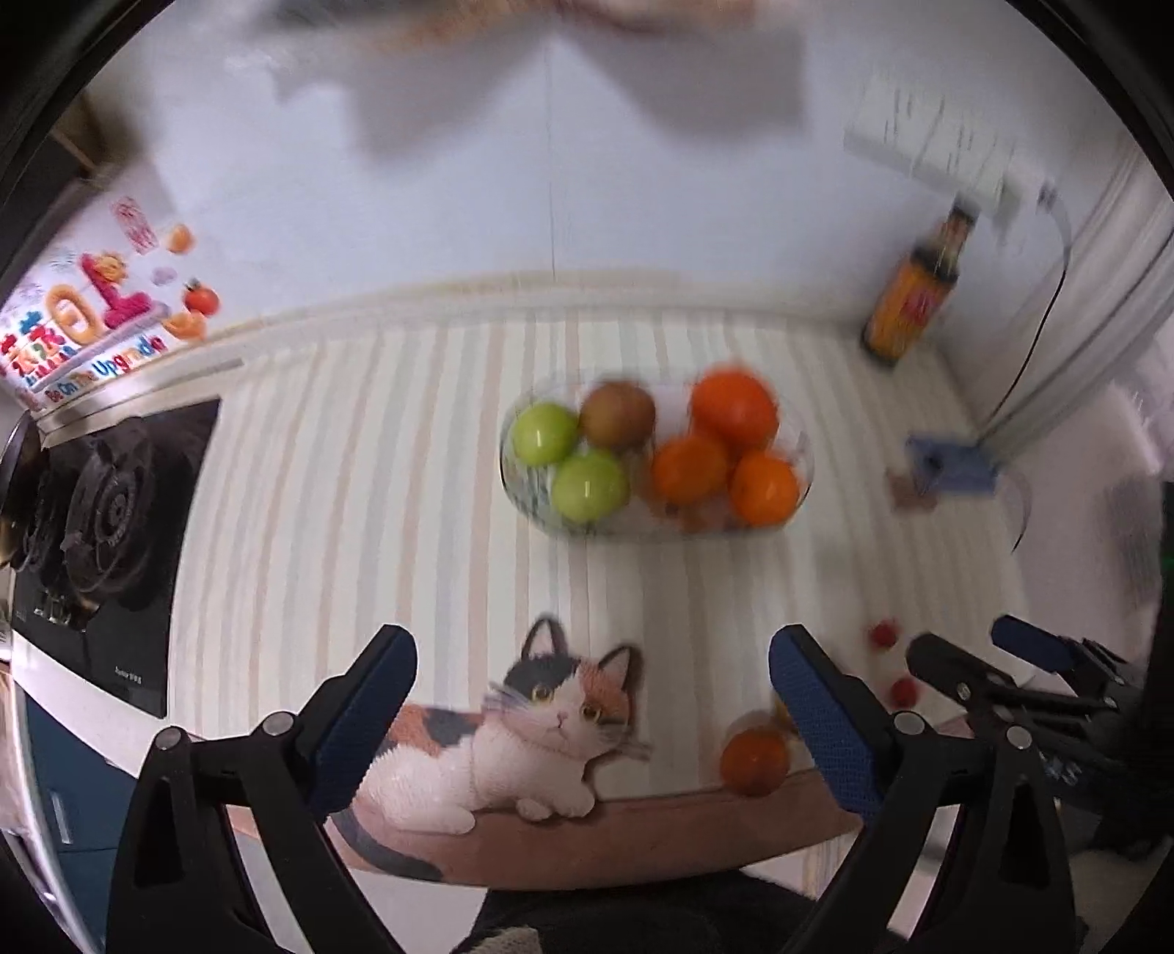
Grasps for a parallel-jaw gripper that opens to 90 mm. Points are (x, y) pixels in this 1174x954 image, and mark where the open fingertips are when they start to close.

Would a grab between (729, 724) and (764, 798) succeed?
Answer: Yes

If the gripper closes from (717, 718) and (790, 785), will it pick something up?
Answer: Yes

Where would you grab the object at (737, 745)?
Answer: [[726, 804], [770, 715]]

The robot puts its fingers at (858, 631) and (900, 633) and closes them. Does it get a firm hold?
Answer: Yes

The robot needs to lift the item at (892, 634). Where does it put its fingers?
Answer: [[853, 642], [905, 631]]

